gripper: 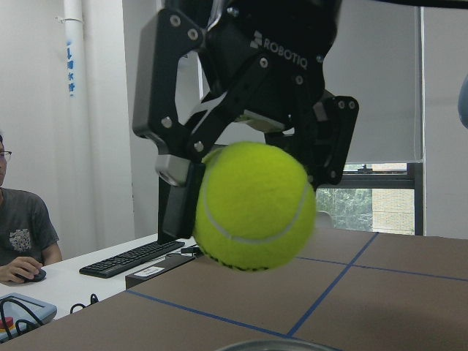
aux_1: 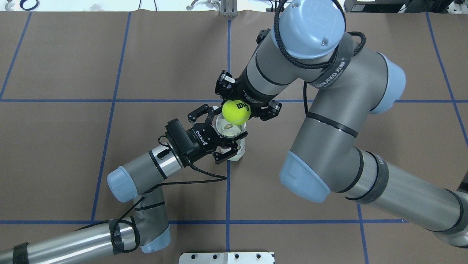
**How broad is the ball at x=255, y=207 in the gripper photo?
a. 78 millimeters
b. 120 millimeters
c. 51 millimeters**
a

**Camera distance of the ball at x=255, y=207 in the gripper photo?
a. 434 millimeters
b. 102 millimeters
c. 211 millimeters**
c

